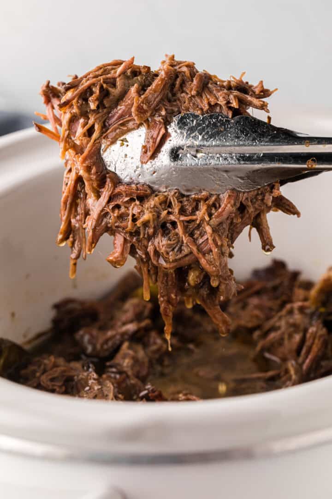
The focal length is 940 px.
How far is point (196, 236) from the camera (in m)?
0.440
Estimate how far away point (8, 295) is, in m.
0.566
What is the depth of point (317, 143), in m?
0.428
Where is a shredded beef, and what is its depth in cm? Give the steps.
Location: (145, 213)
Endpoints: (99, 65), (225, 332)
Size in pixels = √((225 − 99)² + (332 − 65)²) = 295 px
True size ≈ 14.0 cm
Distance from the camera = focal length × true size ÷ size in pixels = 940 × 14.0 ÷ 295 = 44.6 cm
